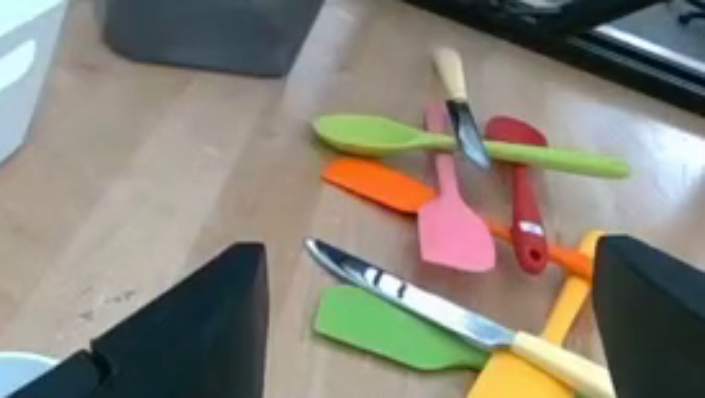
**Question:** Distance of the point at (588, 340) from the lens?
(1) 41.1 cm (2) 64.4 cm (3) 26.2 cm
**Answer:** 1

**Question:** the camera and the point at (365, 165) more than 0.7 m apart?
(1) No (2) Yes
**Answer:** 1

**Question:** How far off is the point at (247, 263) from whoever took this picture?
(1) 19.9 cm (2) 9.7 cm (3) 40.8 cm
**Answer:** 2

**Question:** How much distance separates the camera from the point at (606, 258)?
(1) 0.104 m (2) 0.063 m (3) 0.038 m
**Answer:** 1

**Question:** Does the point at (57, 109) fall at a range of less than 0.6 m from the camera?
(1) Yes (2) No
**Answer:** 1

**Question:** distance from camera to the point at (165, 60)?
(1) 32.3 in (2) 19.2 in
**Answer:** 2

